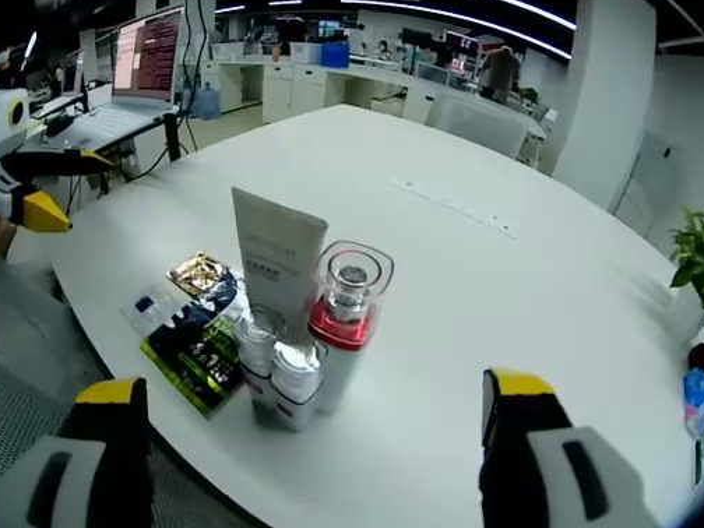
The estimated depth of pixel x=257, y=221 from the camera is 152 mm.
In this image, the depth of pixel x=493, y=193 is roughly 642 mm.
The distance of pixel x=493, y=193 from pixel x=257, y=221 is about 648 mm.
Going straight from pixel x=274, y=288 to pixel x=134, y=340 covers 213 mm.
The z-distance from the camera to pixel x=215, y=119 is 2899 mm.
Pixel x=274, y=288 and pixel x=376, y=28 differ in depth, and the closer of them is pixel x=274, y=288.
